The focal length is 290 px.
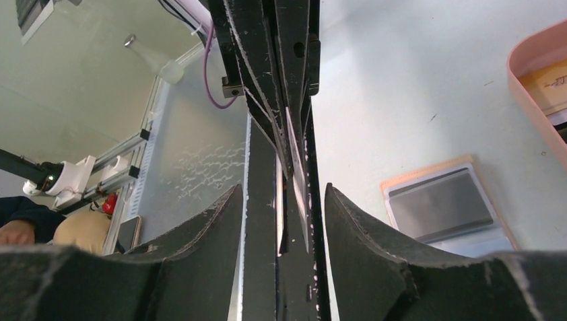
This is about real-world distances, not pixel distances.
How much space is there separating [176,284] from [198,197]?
0.53 m

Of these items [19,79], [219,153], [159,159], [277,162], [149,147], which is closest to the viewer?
[277,162]

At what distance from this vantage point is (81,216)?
758 millimetres

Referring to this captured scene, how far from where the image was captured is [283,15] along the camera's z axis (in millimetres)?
166

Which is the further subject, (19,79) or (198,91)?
(19,79)

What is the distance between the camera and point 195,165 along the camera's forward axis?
0.62 m

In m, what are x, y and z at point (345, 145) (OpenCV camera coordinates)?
(0.090, -0.023, 0.424)

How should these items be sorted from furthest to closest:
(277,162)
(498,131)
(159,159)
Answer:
(159,159) → (277,162) → (498,131)

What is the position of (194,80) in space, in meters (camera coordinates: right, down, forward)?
(-0.250, -0.226, 0.820)

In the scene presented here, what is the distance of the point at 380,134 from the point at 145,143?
67.2 cm

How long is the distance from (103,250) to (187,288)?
786mm

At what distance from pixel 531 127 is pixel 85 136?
1.75m

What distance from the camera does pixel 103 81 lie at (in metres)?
1.36

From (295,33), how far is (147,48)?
30.35 inches

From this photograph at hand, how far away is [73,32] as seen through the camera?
3.886 feet

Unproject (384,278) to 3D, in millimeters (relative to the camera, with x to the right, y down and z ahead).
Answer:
(22, 25, 61)

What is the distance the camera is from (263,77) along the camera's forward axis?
0.584 ft

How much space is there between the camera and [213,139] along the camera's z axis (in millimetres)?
627

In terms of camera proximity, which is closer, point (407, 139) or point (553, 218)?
point (553, 218)

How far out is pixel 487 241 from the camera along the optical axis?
268 mm

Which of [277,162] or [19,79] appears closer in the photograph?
[277,162]

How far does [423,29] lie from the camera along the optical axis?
43.1 cm

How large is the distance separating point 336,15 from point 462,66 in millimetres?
292
